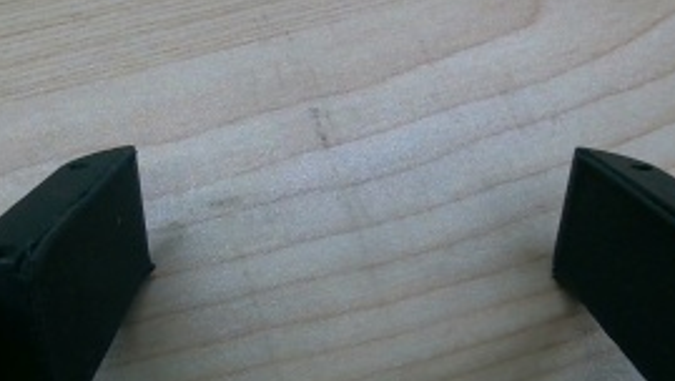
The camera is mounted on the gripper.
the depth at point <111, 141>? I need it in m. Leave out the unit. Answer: 0.113
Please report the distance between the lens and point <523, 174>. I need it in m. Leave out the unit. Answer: 0.115
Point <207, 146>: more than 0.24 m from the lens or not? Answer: No.
